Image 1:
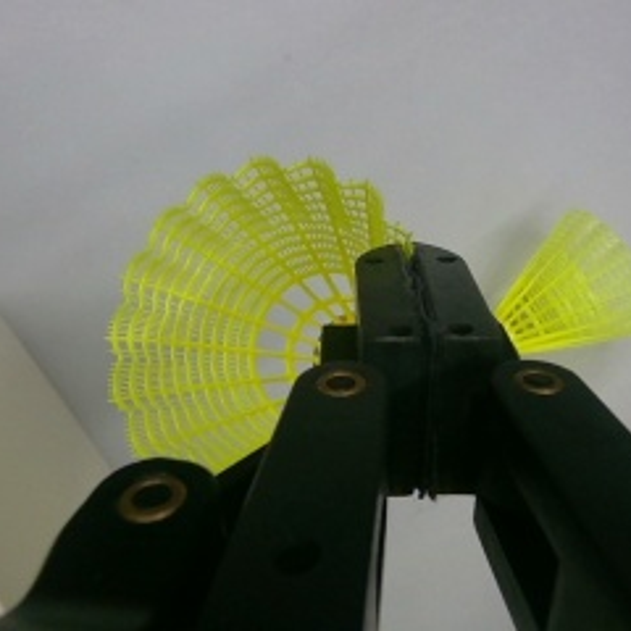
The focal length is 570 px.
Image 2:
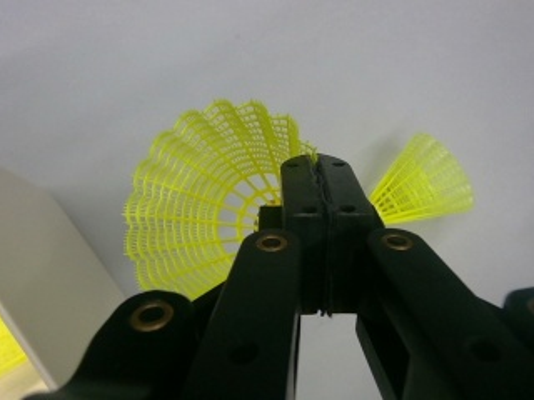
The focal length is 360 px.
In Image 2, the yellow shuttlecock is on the right.
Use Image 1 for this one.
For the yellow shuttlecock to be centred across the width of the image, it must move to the left.
